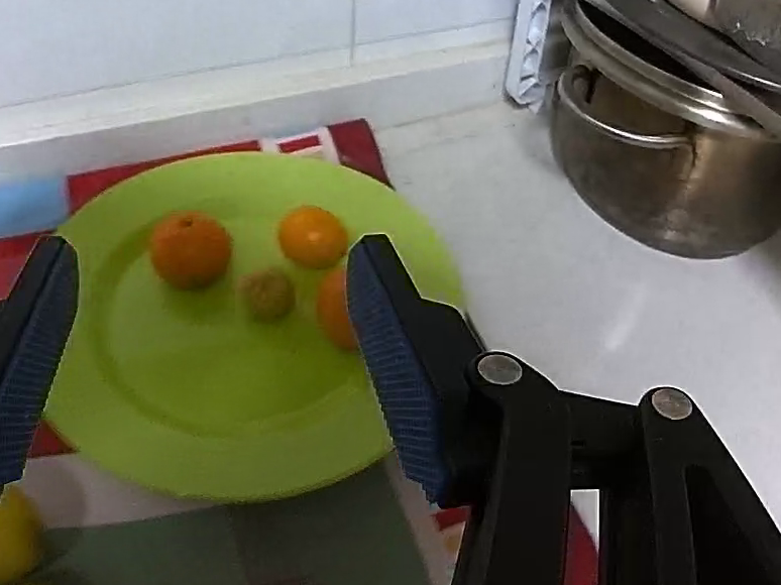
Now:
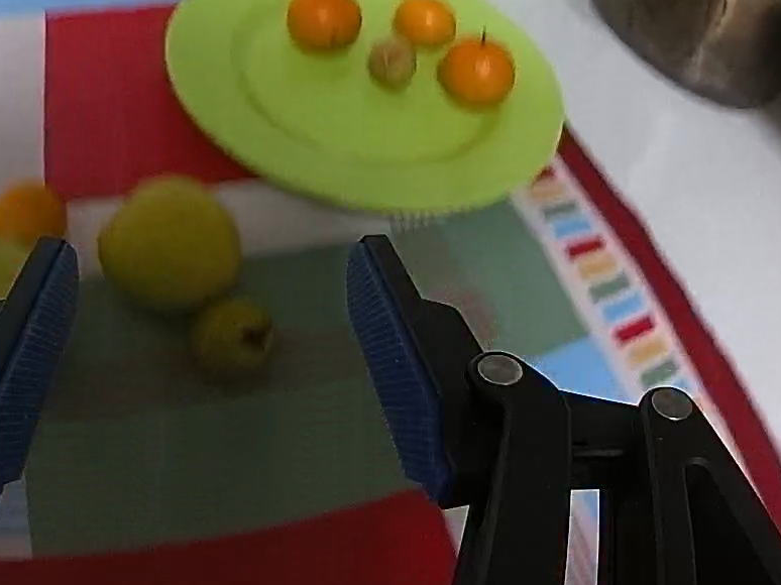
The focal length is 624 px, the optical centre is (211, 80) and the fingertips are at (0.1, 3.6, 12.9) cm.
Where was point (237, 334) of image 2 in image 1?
out of view
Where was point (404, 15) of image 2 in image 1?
[286, 232]
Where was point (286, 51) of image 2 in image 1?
[151, 293]
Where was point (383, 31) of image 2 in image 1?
[264, 254]
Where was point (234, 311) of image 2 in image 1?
out of view
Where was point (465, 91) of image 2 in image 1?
[338, 334]
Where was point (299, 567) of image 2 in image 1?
out of view
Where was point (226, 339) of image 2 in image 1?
out of view
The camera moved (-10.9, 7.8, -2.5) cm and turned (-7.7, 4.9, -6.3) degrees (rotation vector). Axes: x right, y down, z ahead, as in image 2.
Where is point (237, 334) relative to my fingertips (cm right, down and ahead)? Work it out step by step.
In image 1: out of view, so can't triangulate
Depth ≈ 19.3 cm
Right of the camera ≈ 0.8 cm
Down from the camera ≈ 8.4 cm
Offset = (right, down, depth) − fingertips = (0.8, 8.4, 19.3) − (0.1, 3.6, 12.9) = (0.7, 4.8, 6.4) cm
Between the fingers? no
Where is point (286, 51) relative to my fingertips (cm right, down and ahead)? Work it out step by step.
In image 1: (151, 293)
Lens distortion: small
Without the rotation = (151, 293) rotated by (7.7, -4.9, 6.3) degrees = (82, 195)
Shift in x = 82 − 286 = -204 px
Pixels from centre = 82 − 211 = -129 px
Depth = (focal length × move right − pixels from centre × move ahead) ÷ shift = (624 × (-10.9) − (-129) × (-2.5)) ÷ (-204) = (-6801.6 − 322.5) ÷ (-204) = -7124.1 ÷ (-204) = 34.9 cm
Right of the camera = (x − centre x) × depth ÷ focal length = (286 − 211) × 34.9 ÷ 624 = 4.2 cm
Down from the camera = (y − centre y) × depth ÷ focal length = (51 − 80) × 34.9 ÷ 624 = -1.6 cm
Offset = (right, down, depth) − fingertips = (4.2, -1.6, 34.9) − (0.1, 3.6, 12.9) = (4.1, -5.2, 22.0) cm
Between the fingers? no
